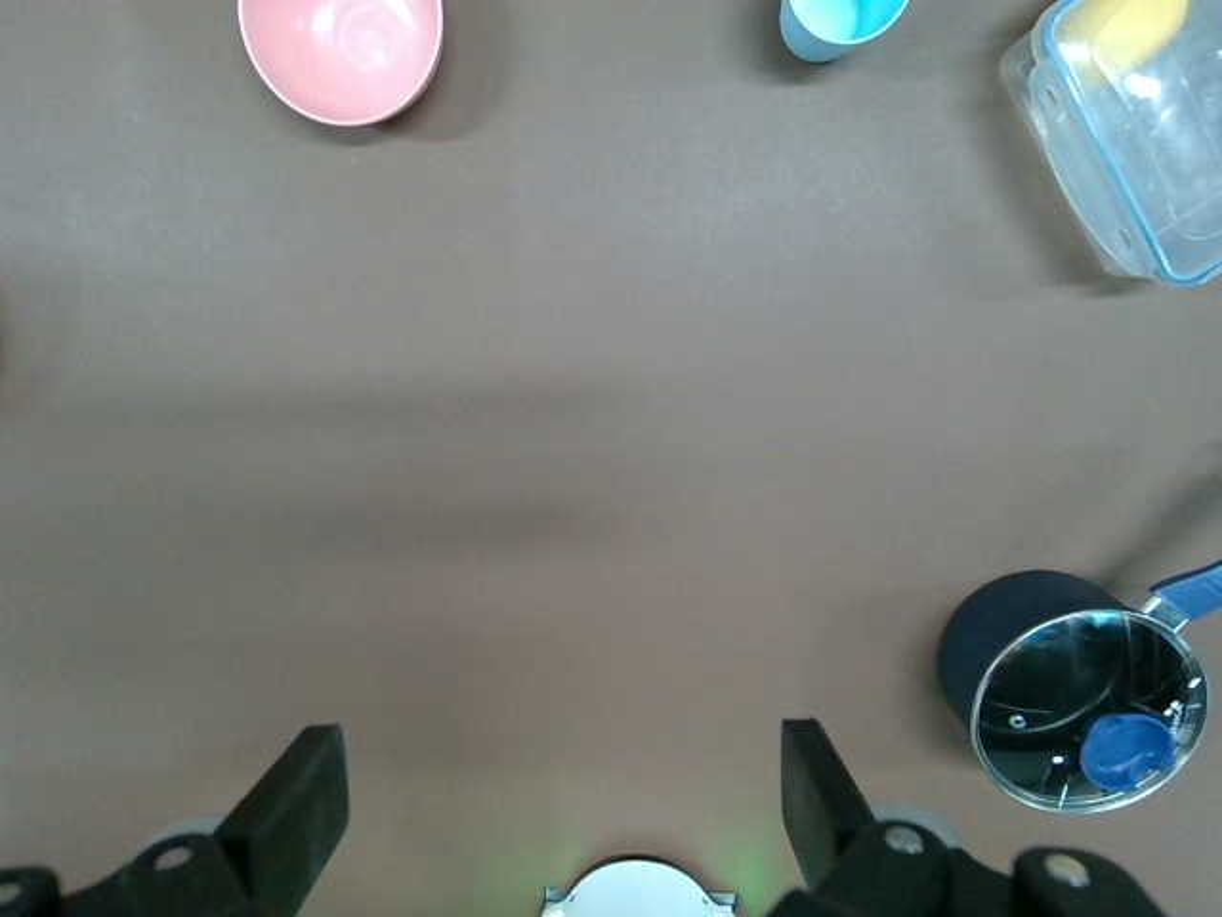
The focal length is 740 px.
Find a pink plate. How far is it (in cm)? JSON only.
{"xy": [346, 62], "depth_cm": 52.4}
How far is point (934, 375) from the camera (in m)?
0.57
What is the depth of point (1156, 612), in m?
0.54
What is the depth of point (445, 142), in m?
0.54
